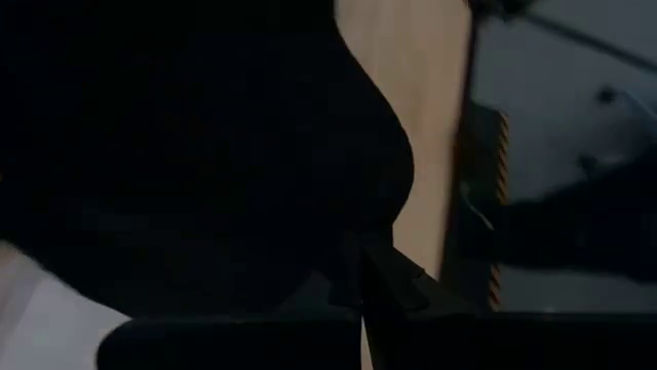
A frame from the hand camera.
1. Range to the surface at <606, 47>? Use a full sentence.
Looking through the camera, the surface at <606, 47> is about 160.1 centimeters away.
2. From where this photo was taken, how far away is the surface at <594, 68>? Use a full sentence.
Looking through the camera, the surface at <594, 68> is about 156.2 centimeters away.
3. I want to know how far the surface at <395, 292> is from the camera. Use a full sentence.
The distance from the camera to the surface at <395, 292> is 6.6 centimeters.
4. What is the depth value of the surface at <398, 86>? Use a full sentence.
In this image, the depth of the surface at <398, 86> is roughly 48.0 centimeters.
